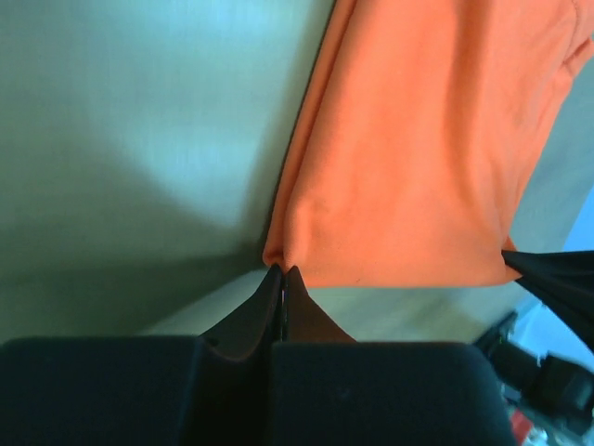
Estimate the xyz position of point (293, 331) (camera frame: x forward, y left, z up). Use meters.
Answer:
(0.082, 0.001, -0.023)

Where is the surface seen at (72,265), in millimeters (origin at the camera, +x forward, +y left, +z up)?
(106, 67, -11)

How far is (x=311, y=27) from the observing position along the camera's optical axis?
126mm

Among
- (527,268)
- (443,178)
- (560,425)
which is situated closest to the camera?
(443,178)

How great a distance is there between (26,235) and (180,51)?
0.065 metres

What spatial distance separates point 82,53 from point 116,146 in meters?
0.024

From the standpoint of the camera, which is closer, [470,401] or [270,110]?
[470,401]

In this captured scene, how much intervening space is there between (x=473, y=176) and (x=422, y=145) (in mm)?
47

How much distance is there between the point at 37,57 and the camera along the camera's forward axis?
8.1 centimetres

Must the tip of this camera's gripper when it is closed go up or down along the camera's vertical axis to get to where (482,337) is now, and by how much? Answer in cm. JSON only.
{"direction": "down", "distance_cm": 14.2}

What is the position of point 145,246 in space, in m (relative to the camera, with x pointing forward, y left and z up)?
(0.119, 0.051, -0.006)

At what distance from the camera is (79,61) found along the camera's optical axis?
0.285ft

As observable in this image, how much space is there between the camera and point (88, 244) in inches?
4.19

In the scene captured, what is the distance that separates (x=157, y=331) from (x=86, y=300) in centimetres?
3.1

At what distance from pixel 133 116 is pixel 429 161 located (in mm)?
154

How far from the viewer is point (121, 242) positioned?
113 mm

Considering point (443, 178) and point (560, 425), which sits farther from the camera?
point (560, 425)

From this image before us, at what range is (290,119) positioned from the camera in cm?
13.7

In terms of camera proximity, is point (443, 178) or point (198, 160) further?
point (443, 178)

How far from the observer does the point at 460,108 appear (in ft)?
0.642

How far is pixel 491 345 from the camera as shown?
1.697 ft

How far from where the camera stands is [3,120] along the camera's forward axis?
0.269 ft

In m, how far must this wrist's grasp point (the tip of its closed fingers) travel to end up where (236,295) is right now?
0.026

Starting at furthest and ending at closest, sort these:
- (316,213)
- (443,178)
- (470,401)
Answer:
(443,178), (316,213), (470,401)

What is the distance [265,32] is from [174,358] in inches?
4.38

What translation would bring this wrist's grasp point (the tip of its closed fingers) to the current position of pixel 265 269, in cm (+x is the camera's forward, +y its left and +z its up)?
(1.3, 0.9, -0.2)

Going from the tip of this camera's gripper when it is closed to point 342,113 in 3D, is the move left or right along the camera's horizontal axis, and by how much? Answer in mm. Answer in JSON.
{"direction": "right", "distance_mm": 23}
